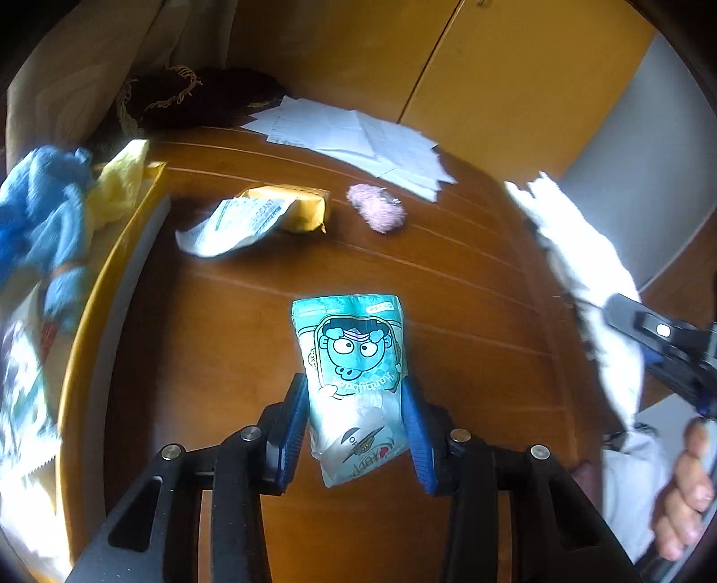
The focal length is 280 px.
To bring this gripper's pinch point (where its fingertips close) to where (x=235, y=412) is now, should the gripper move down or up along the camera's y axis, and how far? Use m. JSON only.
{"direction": "down", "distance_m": 0.019}

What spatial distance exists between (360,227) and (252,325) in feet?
0.46

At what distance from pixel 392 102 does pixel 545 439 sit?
60.4 cm

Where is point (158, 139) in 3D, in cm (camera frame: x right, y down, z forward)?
(-24.9, -21.6, 23.4)

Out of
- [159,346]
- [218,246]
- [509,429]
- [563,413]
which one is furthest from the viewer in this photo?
[563,413]

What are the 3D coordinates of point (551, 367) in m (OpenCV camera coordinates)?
(0.219, 0.064, 0.244)

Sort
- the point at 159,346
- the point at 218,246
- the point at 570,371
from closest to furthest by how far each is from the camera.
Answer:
the point at 159,346 → the point at 218,246 → the point at 570,371

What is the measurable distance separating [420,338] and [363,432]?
0.353 ft

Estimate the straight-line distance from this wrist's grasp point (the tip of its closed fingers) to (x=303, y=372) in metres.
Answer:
0.04

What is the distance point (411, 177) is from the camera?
0.35 metres

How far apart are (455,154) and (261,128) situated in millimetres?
429

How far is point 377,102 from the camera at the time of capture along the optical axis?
17.50 inches

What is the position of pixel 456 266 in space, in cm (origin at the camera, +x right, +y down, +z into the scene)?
(10.5, -4.4, 26.8)

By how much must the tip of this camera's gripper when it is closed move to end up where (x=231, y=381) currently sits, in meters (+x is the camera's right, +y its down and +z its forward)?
(-0.067, 0.004, 0.006)

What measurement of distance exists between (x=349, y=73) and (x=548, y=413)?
2.044 ft

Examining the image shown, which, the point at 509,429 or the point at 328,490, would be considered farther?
the point at 509,429

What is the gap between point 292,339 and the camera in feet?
0.54

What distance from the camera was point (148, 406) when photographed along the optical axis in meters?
0.11

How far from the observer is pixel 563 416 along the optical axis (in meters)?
0.21

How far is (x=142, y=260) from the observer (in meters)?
0.14

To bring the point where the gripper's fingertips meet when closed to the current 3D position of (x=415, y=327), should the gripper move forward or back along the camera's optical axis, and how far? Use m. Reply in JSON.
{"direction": "forward", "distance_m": 0.072}

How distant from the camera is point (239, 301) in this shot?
6.47 inches

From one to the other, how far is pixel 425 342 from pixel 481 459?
135 mm

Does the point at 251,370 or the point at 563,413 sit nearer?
the point at 251,370

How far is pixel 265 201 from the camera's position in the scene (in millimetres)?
164

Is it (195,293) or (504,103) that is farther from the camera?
(504,103)

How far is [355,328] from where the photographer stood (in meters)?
0.12
